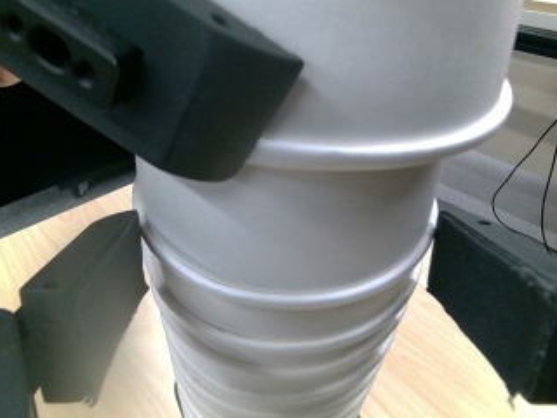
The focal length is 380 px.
Estimate the distance between the camera and the surface at column 268, row 307. -> Around 7.5 cm
I'm wondering how far the surface at column 392, row 391 is from the surface at column 324, row 157. -> Around 33.6 cm
Work out how far the surface at column 392, row 307 is from the camera's viewpoint. -> Around 9.0 cm
